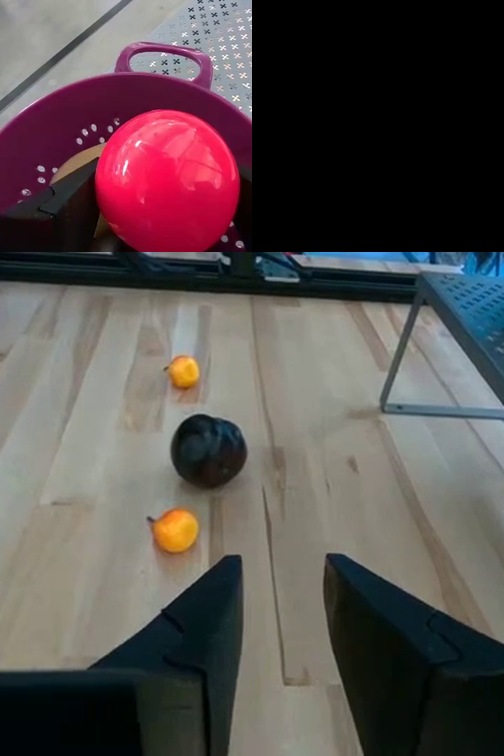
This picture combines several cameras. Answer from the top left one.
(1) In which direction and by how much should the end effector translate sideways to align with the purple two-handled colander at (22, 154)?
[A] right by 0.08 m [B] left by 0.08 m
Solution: [B]
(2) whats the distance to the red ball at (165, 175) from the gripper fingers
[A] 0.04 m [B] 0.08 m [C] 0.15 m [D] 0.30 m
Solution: [A]
